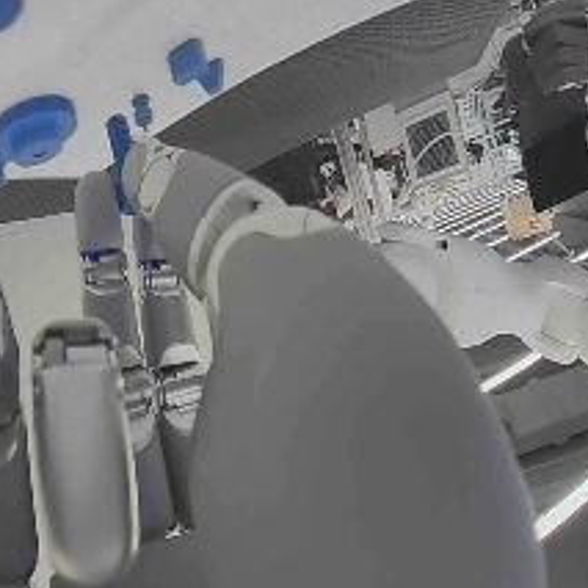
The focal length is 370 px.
**Question:** What's the z-distance of pixel <45, 277> from the camera? Use a full sentence.
**Answer:** Looking through the camera, pixel <45, 277> is about 35.0 inches away.

**Question:** What depth would a depth sensor at the camera report for pixel <553, 313>? Use a full sentence.
**Answer:** The estimated depth of pixel <553, 313> from the camera is 17.8 inches.

**Question:** Roughly how far is pixel <45, 277> from pixel <553, 313> in the actual scene? Use a full sentence.
**Answer:** Measured in 3D, the distance from pixel <45, 277> to pixel <553, 313> is 44.9 inches.

**Question:** What depth would a depth sensor at the camera report for pixel <64, 120>? Use a full sentence.
**Answer:** From where the picture was taken, pixel <64, 120> is about 8.1 inches away.

**Question:** How far are pixel <45, 131> and pixel <517, 213> from each other? Tell me briefly.
**Answer:** Straight-line distance, pixel <45, 131> to pixel <517, 213>: 139.1 inches.

**Question:** What is the depth value of pixel <517, 213>? Use a full sentence.
**Answer:** From where the picture was taken, pixel <517, 213> is about 116.9 inches away.

**Question:** What is the depth value of pixel <6, 122>? Use a full sentence.
**Answer:** The distance from the camera to pixel <6, 122> is 6.9 inches.

